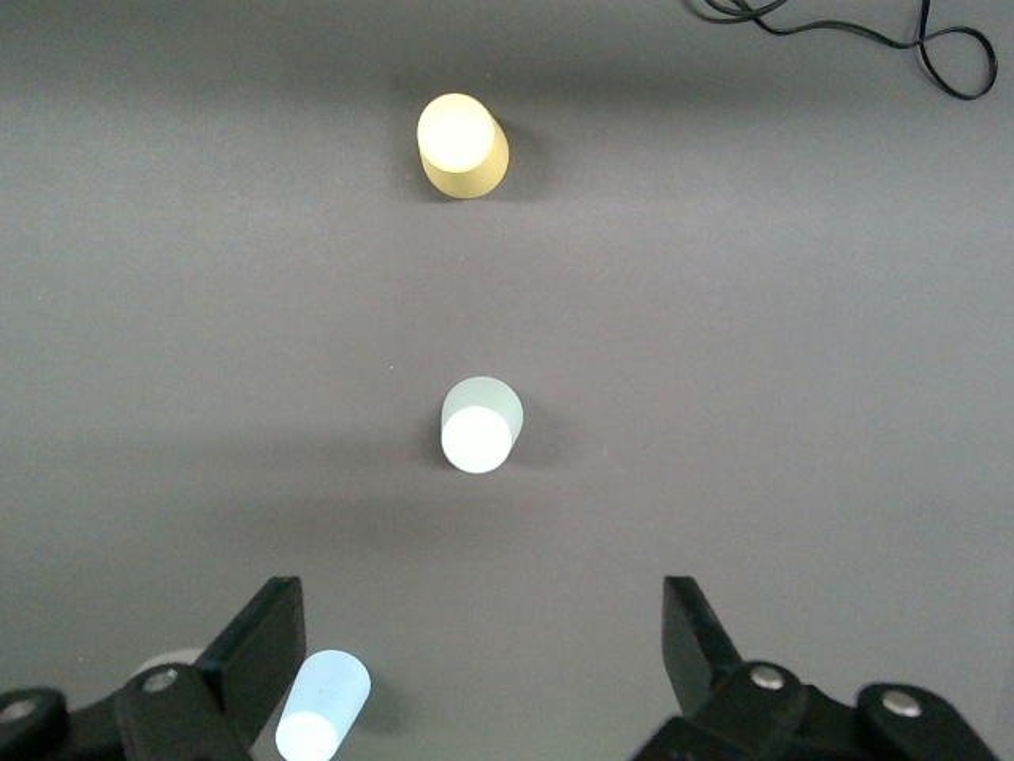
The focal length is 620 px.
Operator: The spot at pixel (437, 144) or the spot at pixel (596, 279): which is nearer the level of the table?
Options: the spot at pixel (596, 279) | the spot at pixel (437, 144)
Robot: the spot at pixel (596, 279)
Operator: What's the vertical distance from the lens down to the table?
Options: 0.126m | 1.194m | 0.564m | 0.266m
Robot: 0.564m
